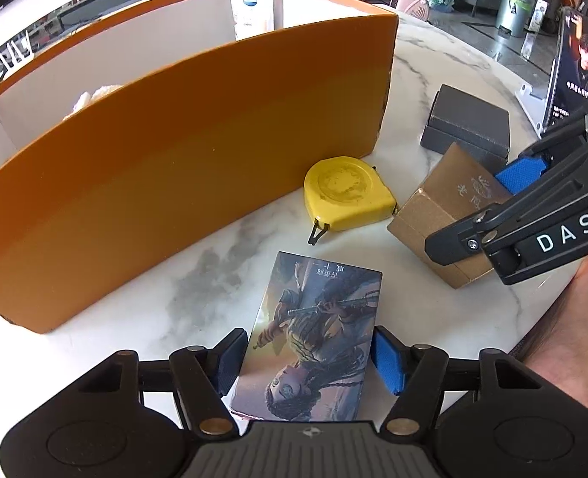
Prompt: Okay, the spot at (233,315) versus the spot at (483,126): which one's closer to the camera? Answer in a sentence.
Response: Looking at the spot at (233,315) and the spot at (483,126), what sits nearer the lens is the spot at (233,315).

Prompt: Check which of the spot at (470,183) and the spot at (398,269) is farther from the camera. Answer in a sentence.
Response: Of the spot at (470,183) and the spot at (398,269), the more distant from the viewpoint is the spot at (398,269).

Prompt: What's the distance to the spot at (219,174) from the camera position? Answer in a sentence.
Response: From the lens, the spot at (219,174) is about 176 millimetres away.

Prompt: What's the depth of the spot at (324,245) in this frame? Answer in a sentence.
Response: Measured from the camera, the spot at (324,245) is 195 millimetres away.

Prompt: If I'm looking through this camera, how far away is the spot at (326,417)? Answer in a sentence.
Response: The photo places the spot at (326,417) at a depth of 113 millimetres.

